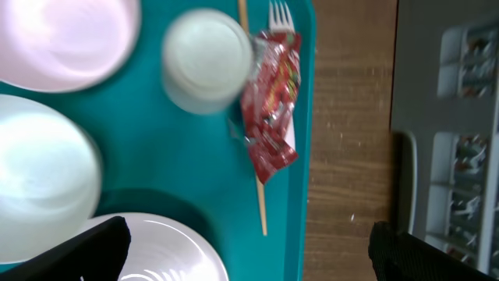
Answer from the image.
Q: I need to line up with the small red snack wrapper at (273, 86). How far sideways? Reply in plain English.
A: The lateral offset of the small red snack wrapper from the gripper fingertips is 2.0cm to the right.
Q: How much more must the gripper move forward for its fingers to be level with the small red snack wrapper? Reply in plain English.
A: The forward offset of the small red snack wrapper from the gripper's fingertips along the gripper's pointing direction is 15.4cm.
Q: Along the gripper frame's vertical axis, how far is the small red snack wrapper from where the gripper points? Reply in plain English.
A: Looking through the wrist camera, the vertical separation between the gripper's forward line and the small red snack wrapper is 1.7cm up.
